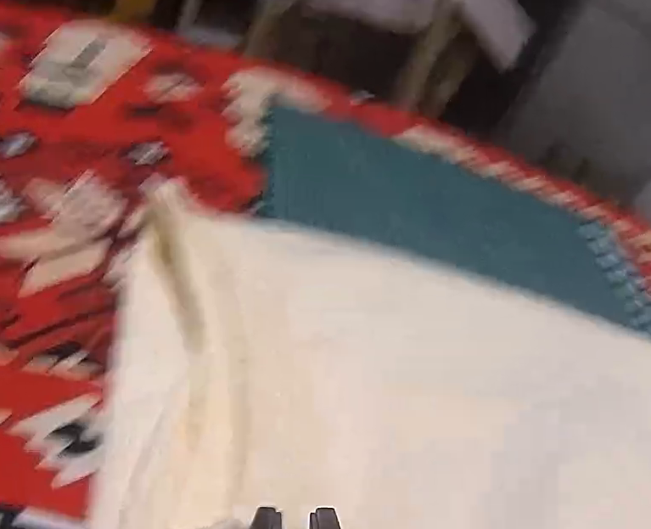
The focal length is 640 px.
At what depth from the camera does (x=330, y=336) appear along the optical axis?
236 millimetres

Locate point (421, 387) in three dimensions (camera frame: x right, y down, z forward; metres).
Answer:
(0.036, 0.046, 0.234)

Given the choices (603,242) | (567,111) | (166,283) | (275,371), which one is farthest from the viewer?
(567,111)

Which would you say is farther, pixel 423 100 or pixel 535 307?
pixel 423 100

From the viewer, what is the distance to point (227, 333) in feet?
0.702

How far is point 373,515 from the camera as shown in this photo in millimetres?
184

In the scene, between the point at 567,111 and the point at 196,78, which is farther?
the point at 567,111

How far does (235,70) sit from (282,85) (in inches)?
1.40

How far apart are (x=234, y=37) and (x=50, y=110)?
5.213 feet

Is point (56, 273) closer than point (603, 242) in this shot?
Yes

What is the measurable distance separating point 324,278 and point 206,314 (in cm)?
6.2

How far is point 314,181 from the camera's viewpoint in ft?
1.166

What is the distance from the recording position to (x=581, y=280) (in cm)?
40.1

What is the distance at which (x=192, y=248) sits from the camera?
0.239 metres

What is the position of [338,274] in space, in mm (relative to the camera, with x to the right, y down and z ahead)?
(5, 4, 267)

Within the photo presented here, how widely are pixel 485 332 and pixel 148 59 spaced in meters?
0.290

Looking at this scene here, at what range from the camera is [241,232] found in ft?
0.863

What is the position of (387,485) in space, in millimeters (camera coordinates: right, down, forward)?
(20, 71, 195)

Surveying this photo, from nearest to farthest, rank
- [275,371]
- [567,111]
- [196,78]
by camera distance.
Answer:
[275,371]
[196,78]
[567,111]

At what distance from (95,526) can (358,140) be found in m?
0.321

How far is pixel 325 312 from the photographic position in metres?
0.245

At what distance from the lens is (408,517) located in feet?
0.618

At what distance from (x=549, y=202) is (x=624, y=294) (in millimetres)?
104
